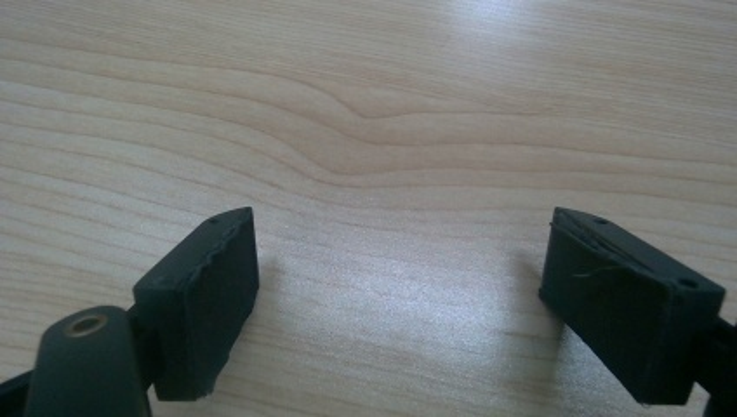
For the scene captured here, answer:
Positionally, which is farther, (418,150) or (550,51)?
(550,51)

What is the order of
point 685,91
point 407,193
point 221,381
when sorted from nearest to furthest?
point 221,381
point 407,193
point 685,91

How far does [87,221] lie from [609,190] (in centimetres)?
16.1

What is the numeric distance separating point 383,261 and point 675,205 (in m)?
0.092

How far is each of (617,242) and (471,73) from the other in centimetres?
9.2

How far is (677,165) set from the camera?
123 millimetres

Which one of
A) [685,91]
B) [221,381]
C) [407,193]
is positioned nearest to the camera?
[221,381]

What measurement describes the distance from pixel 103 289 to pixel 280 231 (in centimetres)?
5.0

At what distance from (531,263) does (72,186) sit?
143 mm

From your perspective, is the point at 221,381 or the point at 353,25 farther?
the point at 353,25

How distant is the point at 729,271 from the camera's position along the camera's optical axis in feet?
0.348

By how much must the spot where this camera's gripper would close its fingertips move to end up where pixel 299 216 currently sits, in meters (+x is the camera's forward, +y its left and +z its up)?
(0.002, 0.029, 0.004)

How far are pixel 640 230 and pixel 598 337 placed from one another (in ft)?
0.188

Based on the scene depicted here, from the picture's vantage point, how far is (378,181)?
12.0 cm

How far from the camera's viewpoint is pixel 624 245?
0.070 meters

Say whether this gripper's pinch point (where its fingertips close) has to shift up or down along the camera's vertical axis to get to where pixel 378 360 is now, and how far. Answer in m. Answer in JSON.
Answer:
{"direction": "down", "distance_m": 0.032}

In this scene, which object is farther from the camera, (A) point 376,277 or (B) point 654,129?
(B) point 654,129

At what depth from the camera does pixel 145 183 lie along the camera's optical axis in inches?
4.71

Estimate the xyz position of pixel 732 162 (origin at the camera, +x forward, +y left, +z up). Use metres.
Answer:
(0.123, -0.120, 0.015)

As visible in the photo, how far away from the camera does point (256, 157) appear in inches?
4.90

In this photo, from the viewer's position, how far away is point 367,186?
11.9 cm

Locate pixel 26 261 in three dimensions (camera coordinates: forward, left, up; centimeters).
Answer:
(10.6, 9.7, -1.5)

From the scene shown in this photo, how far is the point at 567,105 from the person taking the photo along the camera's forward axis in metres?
0.135

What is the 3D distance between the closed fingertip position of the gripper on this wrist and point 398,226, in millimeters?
1

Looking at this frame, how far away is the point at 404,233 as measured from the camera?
0.111 m

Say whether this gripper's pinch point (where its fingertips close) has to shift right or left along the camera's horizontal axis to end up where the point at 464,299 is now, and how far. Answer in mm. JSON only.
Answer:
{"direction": "right", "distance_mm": 17}

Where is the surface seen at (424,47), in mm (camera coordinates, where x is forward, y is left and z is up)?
(150, -23, 64)
